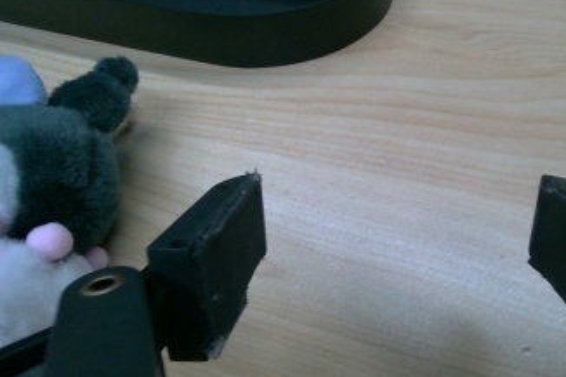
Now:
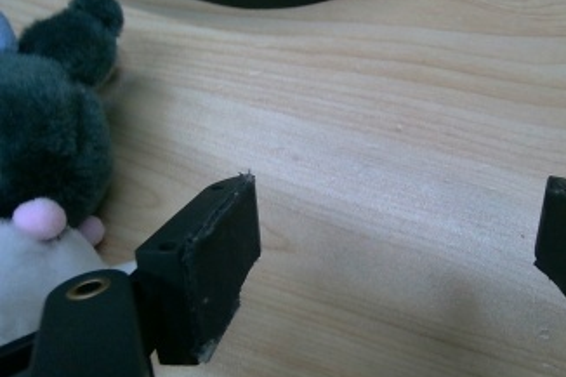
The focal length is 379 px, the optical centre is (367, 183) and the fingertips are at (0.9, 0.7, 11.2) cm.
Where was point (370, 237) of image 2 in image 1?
[355, 261]
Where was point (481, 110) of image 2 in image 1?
[458, 144]
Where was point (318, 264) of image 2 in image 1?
[305, 288]
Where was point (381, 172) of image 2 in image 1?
[364, 203]
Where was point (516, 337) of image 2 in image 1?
[499, 355]
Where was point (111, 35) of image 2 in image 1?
[127, 91]
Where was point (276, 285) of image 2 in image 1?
[265, 309]
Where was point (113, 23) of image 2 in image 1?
[129, 82]
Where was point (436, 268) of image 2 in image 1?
[418, 288]
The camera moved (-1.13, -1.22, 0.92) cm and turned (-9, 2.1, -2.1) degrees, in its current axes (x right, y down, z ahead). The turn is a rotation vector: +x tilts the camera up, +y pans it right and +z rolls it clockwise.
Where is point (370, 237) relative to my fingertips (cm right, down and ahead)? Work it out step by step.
Same point in image 1: (355, 261)
Lens distortion: small
Without the rotation = (355, 261) rotated by (9, -2.1, 2.1) degrees = (340, 200)
Shift in y = 200 - 237 = -37 px
Pixels from centre = 200 - 183 = 17 px
Depth = (focal length * move down - pixels from centre * move ahead) / shift = (379 * (-1.22) - 17 * 0.92) / (-37) = (-462.38 - 15.64) / (-37) = -478.02 / (-37) = 12.9 cm
Right of the camera = (x - centre x) * depth / focal length = (370 - 367) * 12.9 / 379 = 0.1 cm
Down from the camera = (y - centre y) * depth / focal length = (237 - 183) * 12.9 / 379 = 1.8 cm
Offset = (right, down, depth) - fingertips = (0.1, 1.8, 12.9) - (0.9, 0.7, 11.2) = (-0.8, 1.1, 1.7) cm
If I closed now, would that point be between the fingertips? maybe
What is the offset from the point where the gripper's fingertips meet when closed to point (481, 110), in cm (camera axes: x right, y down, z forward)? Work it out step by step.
Same point in image 1: (458, 144)
Lens distortion: small
Without the rotation = (458, 144) rotated by (9, -2.1, 2.1) degrees = (448, 86)
Shift in x = 448 - 481 = -33 px
Pixels from centre = 448 - 367 = 81 px
Depth = (focal length * move right - pixels from centre * move ahead) / shift = (379 * (-1.13) - 81 * 0.92) / (-33) = (-428.27 - 74.52) / (-33) = -502.79 / (-33) = 15.2 cm
Right of the camera = (x - centre x) * depth / focal length = (481 - 367) * 15.2 / 379 = 4.6 cm
Down from the camera = (y - centre y) * depth / focal length = (110 - 183) * 15.2 / 379 = -2.9 cm
Offset = (right, down, depth) - fingertips = (4.6, -2.9, 15.2) - (0.9, 0.7, 11.2) = (3.7, -3.6, 4.0) cm
If I closed now, would that point be between the fingertips? no
